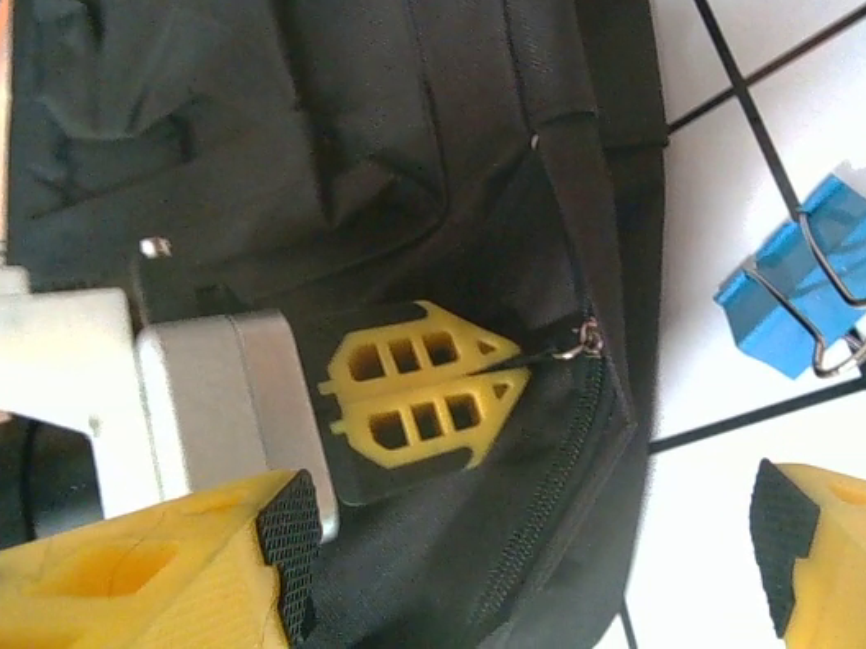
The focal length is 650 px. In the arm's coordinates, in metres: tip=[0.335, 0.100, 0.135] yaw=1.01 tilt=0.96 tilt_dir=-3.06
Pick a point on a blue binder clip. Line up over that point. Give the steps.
Blue binder clip: at (832, 264)
Where the gripper would land: (813, 462)
Offset right in the picture ≈ 0.019 m
Offset up in the picture ≈ 0.050 m
Picture right, in the arm's axes = (cos(yaw), sin(yaw)) = (cos(1.01), sin(1.01)) = (0.532, 0.847)
Picture up, in the arm's axes = (-sin(yaw), cos(yaw)) = (-0.847, 0.532)
Move = offset right * picture right + offset up * picture up = 0.019 * (0.532, 0.847) + 0.050 * (-0.847, 0.532) = (-0.032, 0.043) m
Target = tip + move = (0.335, 0.100) + (-0.032, 0.043) = (0.303, 0.143) m
Distance to move = sqrt((-0.032)^2 + 0.043^2) = 0.054 m
Lined up before the move (within 0.02 m)? 0.054 >= 0.02, so no
